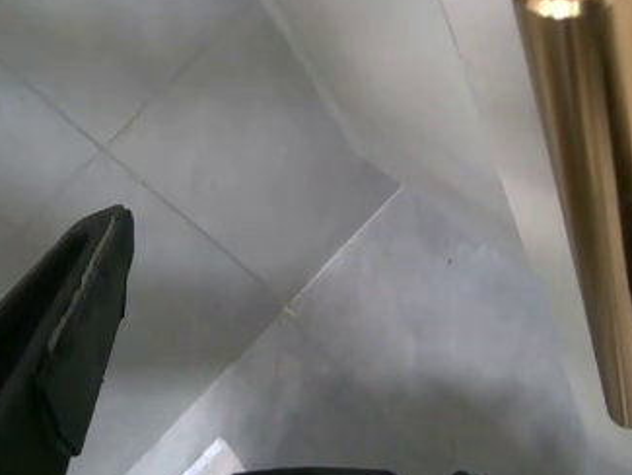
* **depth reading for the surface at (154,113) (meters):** 0.584
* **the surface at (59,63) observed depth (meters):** 0.514
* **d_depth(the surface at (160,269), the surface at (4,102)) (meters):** 0.196
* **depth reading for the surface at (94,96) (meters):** 0.544
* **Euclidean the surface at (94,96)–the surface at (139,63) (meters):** 0.047
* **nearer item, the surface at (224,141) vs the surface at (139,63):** surface at (139,63)
